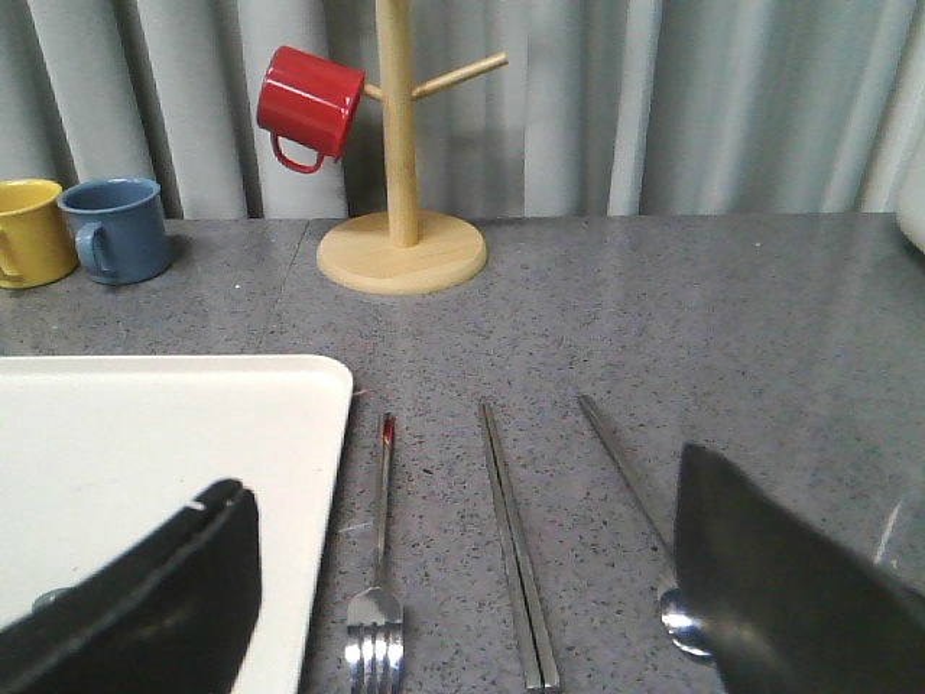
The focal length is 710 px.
<question>If a crop box centered on the thin metal utensil at <541, 673> were slid until it was centered on the slim metal utensil handle at <386, 427>, would it slide left or right?</question>
<answer>left</answer>
<question>To stop the thin metal utensil at <541, 673> from being pushed sideways into the fork at <373, 651>, which side of the thin metal utensil at <541, 673> should a stopper go on, left or right, as the camera sees it?</question>
<answer>left</answer>
<question>Turn the image upside down: which of the slim metal utensil handle at <386, 427> or the fork at <373, 651> would now appear higher?</question>
<answer>the fork</answer>
